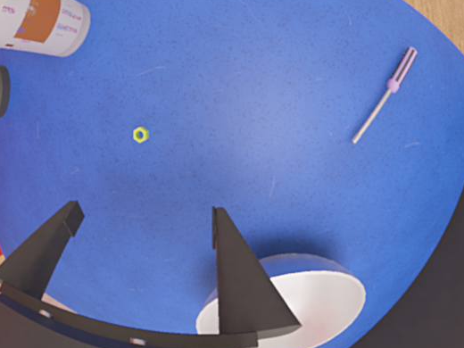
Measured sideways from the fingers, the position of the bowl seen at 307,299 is 168 millimeters right.
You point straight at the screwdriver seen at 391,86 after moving 219 millimeters right and 67 millimeters up.
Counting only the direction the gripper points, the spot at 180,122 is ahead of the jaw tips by 105 millimeters.
